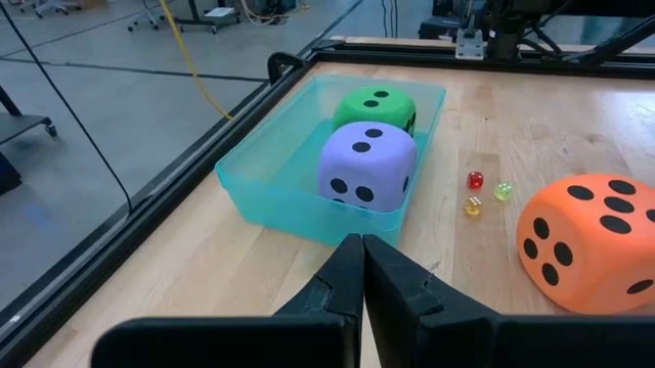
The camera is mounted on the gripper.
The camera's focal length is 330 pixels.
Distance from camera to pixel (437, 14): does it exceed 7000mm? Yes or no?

no

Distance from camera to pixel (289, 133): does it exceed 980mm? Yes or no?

no

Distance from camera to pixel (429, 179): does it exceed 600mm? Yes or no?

no

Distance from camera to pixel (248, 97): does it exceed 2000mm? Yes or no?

yes

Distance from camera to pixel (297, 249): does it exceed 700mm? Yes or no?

no

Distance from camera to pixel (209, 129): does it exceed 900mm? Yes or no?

yes

